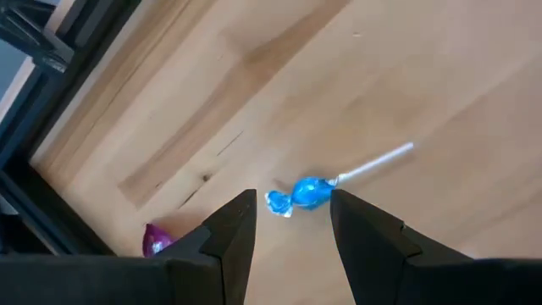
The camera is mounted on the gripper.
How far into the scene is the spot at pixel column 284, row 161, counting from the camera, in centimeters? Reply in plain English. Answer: In camera coordinates, the spot at pixel column 284, row 161 has a depth of 18.6cm.
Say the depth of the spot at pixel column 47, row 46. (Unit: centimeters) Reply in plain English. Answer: From the viewpoint of this photo, the spot at pixel column 47, row 46 is 17.4cm away.
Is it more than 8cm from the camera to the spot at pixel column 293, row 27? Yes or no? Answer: yes
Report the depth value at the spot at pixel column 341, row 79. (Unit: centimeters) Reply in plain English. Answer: In camera coordinates, the spot at pixel column 341, row 79 has a depth of 16.6cm.
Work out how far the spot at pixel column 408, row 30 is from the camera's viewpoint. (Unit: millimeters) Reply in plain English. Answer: The camera is separated from the spot at pixel column 408, row 30 by 152mm.
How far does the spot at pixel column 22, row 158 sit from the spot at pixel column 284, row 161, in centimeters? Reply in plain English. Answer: Between the spot at pixel column 284, row 161 and the spot at pixel column 22, row 158, the distance is 22.0cm.
